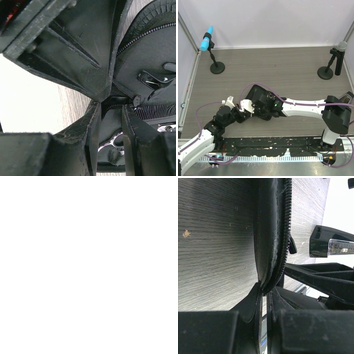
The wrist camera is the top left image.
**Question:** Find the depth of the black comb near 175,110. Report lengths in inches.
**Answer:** 7.8in.

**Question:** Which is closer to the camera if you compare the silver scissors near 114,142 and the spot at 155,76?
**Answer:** The spot at 155,76.

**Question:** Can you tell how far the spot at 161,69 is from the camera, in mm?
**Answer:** 147mm.

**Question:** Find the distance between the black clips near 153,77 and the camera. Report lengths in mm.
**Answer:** 147mm.

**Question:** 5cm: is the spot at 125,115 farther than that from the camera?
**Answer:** Yes.

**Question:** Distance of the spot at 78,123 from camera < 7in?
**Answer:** Yes.

